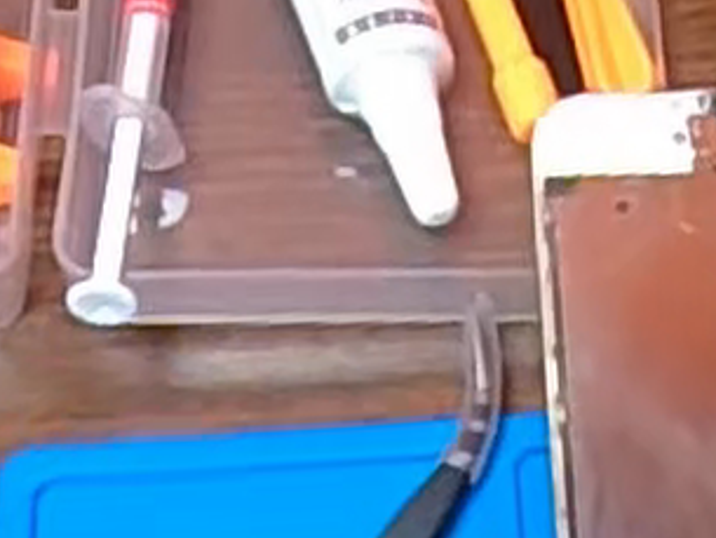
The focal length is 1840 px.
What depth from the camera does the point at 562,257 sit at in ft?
0.806

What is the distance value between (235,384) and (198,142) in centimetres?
4.1

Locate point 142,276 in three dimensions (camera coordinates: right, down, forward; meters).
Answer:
(-0.031, 0.001, 0.264)

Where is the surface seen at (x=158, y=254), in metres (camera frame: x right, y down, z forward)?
(-0.029, -0.002, 0.267)

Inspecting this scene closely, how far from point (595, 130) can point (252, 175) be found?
53mm

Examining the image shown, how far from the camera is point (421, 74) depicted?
260 millimetres

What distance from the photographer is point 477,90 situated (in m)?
0.273

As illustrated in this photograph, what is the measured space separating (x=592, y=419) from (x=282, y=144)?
0.071 m

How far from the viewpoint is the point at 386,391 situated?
25.8 cm

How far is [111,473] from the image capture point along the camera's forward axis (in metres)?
0.252

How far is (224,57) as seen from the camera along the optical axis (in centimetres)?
28.6

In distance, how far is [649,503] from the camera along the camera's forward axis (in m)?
0.230

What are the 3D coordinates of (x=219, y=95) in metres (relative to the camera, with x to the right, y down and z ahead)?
(-0.021, -0.027, 0.283)

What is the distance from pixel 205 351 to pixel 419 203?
0.123ft

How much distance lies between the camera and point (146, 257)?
0.266 m

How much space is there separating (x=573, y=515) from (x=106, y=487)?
0.064 meters

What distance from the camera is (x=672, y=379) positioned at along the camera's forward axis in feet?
0.778

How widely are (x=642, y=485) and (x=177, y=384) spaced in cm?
6.8
